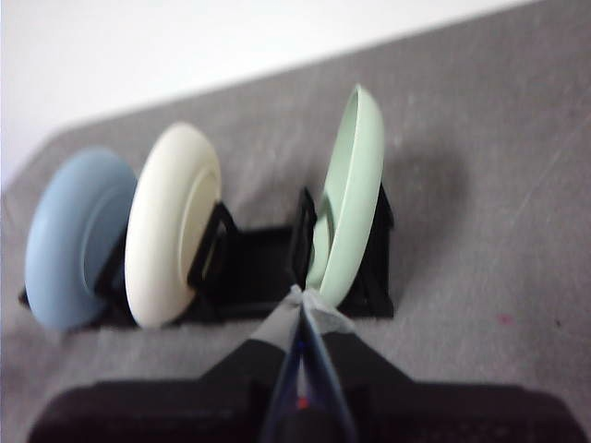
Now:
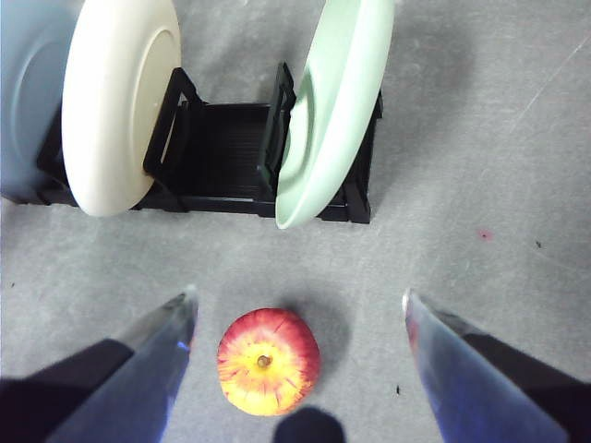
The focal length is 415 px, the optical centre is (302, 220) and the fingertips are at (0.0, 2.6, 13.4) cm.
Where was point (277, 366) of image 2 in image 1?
out of view
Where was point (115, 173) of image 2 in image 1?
[165, 284]
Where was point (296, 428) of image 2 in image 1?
out of view
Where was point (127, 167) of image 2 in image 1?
[175, 280]
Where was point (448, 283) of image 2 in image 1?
[477, 368]
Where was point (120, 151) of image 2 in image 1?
[170, 266]
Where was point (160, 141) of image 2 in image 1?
[202, 260]
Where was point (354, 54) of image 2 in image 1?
[355, 162]
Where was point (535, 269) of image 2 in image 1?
[559, 347]
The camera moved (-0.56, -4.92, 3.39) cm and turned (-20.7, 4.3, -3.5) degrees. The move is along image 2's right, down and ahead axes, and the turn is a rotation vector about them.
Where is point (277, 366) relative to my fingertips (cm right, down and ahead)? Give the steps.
In image 1: out of view, so can't triangulate
Depth: about 27.8 cm
Right of the camera = (x - centre x) * depth / focal length = (277 - 302) * 27.8 / 415 = -1.7 cm
Down from the camera = (y - centre y) * depth / focal length = (366 - 220) * 27.8 / 415 = 9.8 cm
From the fingertips = (right, down, depth) - fingertips = (-1.7, 9.8, 27.8) - (0.0, 2.6, 13.4) = (-1.7, 7.2, 14.4) cm
Between the fingers? no
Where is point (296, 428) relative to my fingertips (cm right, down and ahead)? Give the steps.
In image 1: out of view, so can't triangulate
Depth: about 31.1 cm
Right of the camera = (x - centre x) * depth / focal length = (296 - 302) * 31.1 / 415 = -0.4 cm
Down from the camera = (y - centre y) * depth / focal length = (428 - 220) * 31.1 / 415 = 15.6 cm
From the fingertips = (right, down, depth) - fingertips = (-0.4, 15.6, 31.1) - (0.0, 2.6, 13.4) = (-0.4, 13.0, 17.7) cm
Between the fingers? no
